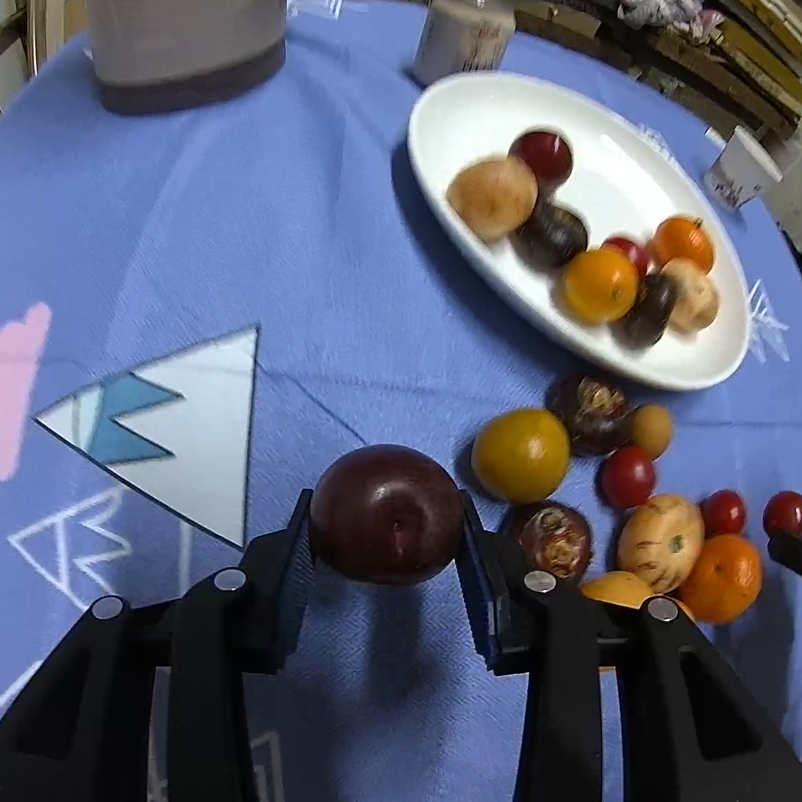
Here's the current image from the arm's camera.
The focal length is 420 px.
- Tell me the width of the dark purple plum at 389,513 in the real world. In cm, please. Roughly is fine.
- About 4 centimeters
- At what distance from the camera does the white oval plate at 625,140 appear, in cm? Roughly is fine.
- About 26 centimeters
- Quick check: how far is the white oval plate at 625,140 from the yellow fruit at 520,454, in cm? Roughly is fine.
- About 30 centimeters
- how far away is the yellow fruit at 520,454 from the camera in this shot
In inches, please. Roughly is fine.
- About 6 inches
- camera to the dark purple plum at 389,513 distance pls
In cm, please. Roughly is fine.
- About 9 centimeters
